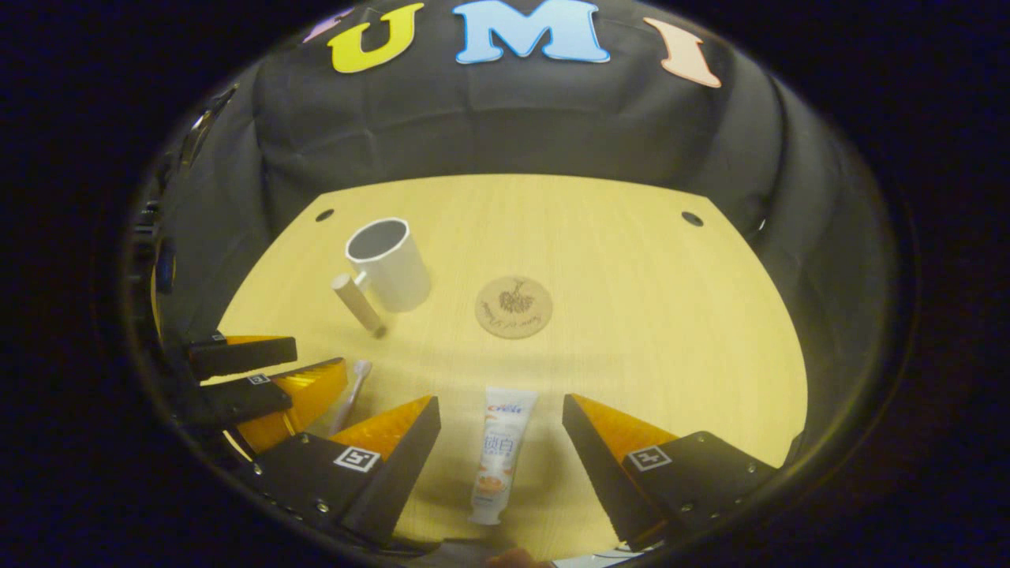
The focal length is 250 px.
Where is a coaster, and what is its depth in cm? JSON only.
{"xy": [514, 298], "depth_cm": 28.4}
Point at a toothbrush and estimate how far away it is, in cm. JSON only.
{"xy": [363, 368], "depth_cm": 21.8}
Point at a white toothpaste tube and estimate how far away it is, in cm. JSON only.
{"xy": [510, 403], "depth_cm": 18.3}
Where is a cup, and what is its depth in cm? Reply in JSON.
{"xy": [390, 253], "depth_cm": 21.5}
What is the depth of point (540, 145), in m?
0.449
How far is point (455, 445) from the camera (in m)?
0.178
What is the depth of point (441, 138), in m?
0.455
